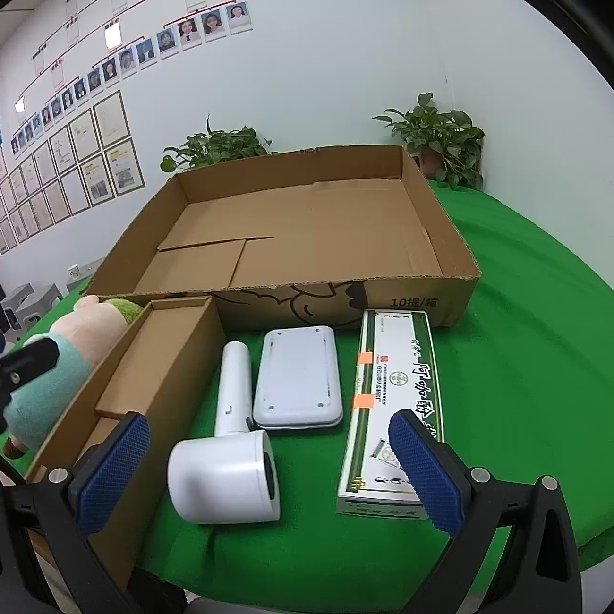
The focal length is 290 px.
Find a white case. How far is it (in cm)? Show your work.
Position in the image: (297, 380)
Endpoints: (258, 380), (338, 375)
Apparent span = √((338 − 258)² + (380 − 375)²) = 80 px
True span ≈ 6.8 cm
Distance = focal length × true span ÷ apparent span = 290 × 6.8 ÷ 80 = 24.6 cm
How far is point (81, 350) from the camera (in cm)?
23.3
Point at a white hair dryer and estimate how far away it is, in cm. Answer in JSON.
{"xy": [221, 478], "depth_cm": 15.0}
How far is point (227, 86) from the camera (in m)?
1.025
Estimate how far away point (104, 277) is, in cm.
36.9
